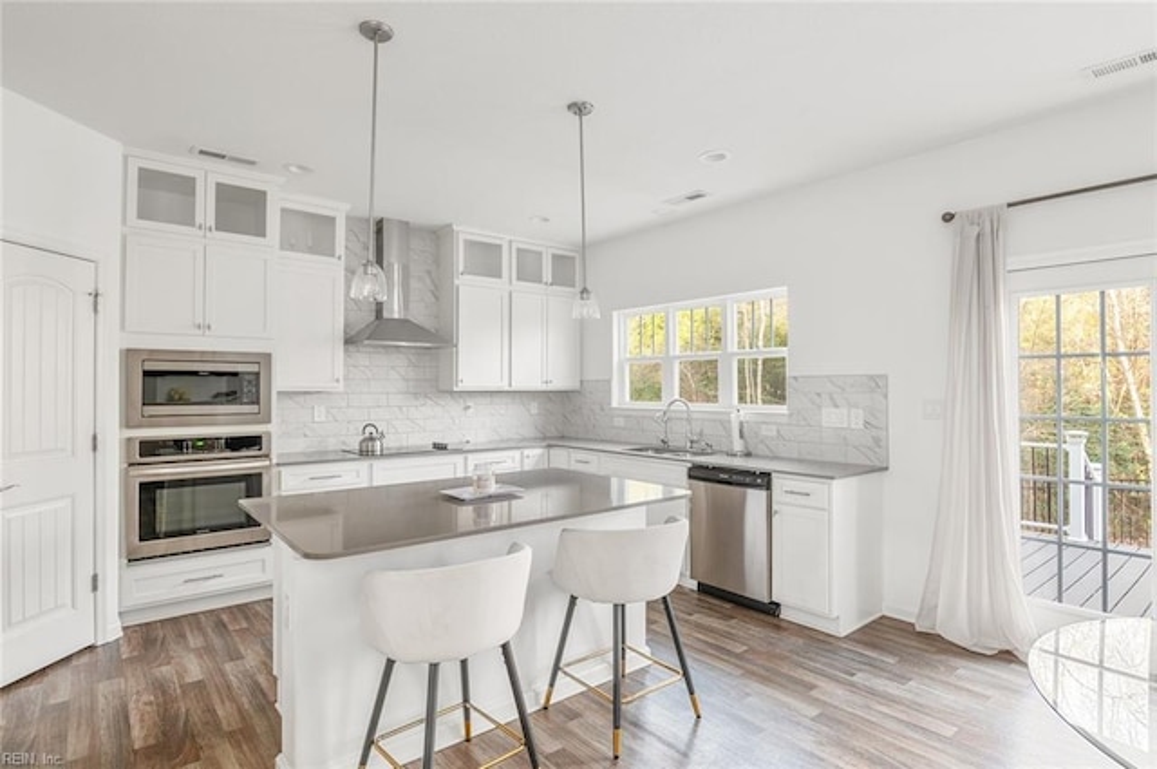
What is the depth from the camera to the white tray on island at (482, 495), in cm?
268.7
